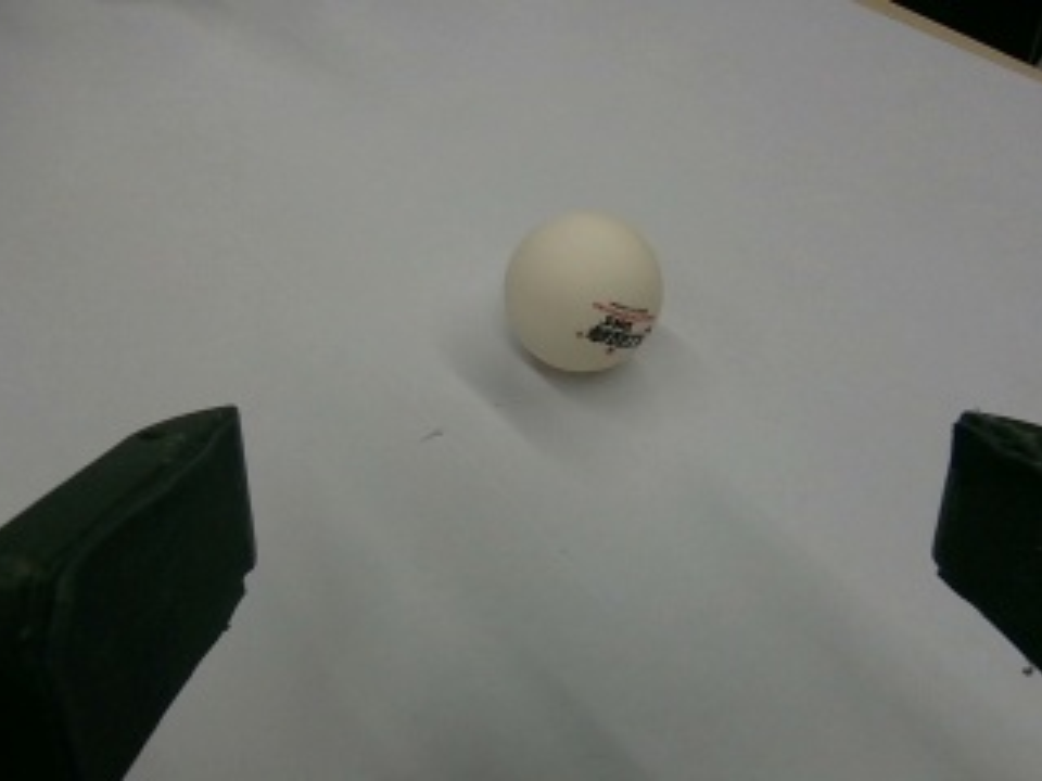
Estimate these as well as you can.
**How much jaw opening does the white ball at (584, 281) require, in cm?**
I'd put it at 3.7cm.

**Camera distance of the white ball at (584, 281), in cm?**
Approximately 16.1cm.

